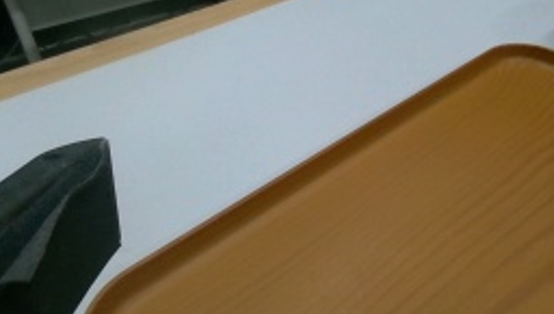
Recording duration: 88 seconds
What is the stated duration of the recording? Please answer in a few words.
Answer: 88 seconds
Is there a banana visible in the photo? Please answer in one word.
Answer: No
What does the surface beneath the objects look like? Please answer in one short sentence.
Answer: The surface is plain and white, with a light wood-coloured strip along its far edge.
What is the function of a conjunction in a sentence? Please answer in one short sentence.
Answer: A conjunction joins words, phrases or clauses together.
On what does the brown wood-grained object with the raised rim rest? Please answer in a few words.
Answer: On a white surface
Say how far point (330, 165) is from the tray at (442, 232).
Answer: 7.6 cm.
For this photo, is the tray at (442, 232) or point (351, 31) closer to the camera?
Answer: The tray at (442, 232).
